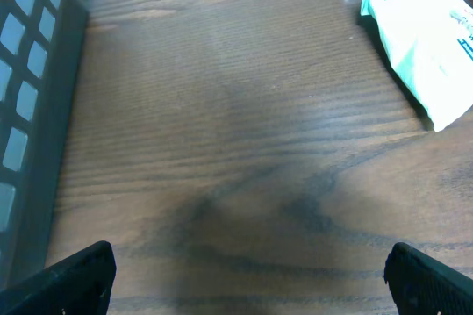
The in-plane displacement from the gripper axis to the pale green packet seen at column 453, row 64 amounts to 13.5 cm to the right and 4.6 cm up.
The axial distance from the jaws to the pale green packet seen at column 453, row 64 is 12.2 cm.
